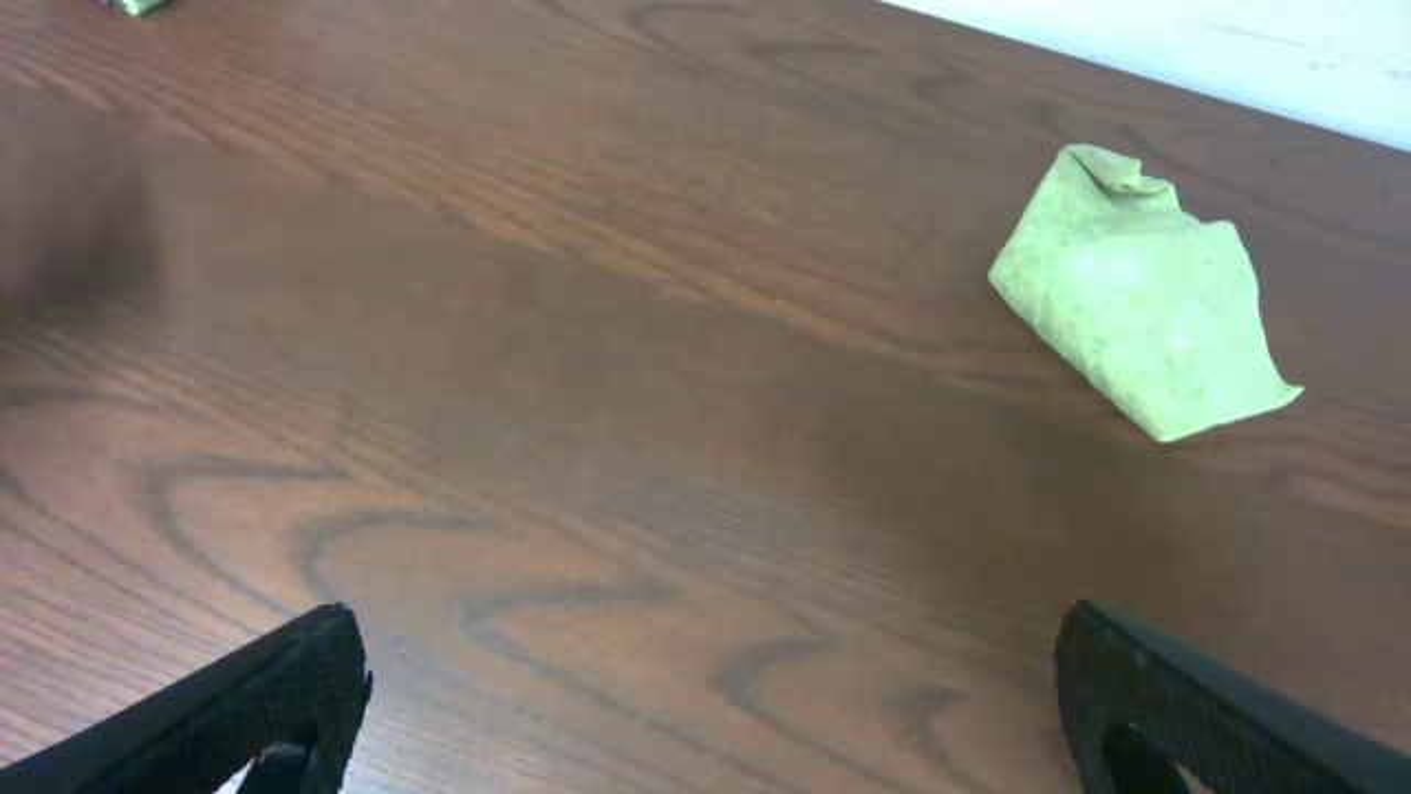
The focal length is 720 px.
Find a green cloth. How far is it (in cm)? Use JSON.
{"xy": [1125, 276], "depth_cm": 45.9}
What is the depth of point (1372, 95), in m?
0.565
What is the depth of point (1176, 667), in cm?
7.3
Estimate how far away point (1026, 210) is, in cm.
50.6
